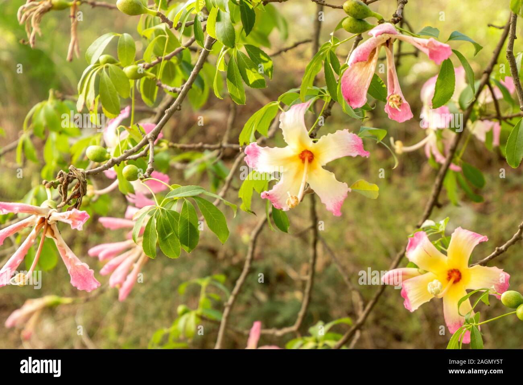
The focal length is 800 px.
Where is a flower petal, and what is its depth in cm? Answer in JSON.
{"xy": [395, 90], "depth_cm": 71.6}
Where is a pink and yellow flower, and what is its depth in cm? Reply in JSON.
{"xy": [303, 162], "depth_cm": 78.7}
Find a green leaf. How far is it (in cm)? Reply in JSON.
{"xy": [188, 226], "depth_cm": 78.0}
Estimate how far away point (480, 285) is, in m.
0.810
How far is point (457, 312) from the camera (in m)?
0.826
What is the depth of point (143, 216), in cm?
77.3
